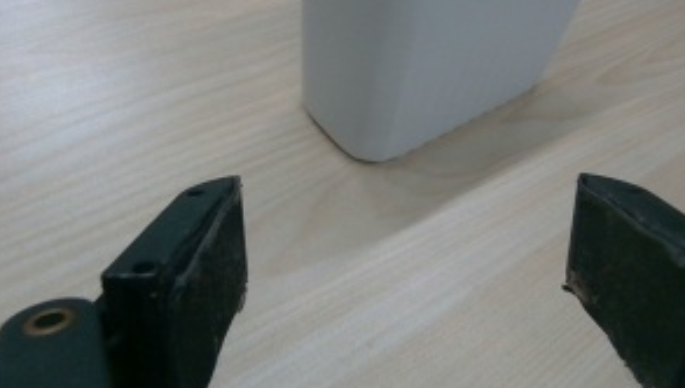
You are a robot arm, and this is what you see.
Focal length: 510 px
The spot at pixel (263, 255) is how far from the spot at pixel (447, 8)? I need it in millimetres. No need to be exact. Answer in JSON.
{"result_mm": 126}
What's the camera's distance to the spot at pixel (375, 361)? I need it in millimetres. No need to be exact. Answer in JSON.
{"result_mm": 194}
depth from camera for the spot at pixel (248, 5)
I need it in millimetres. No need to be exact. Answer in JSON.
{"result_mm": 333}
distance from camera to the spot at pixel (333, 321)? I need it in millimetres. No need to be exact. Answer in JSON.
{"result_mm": 203}
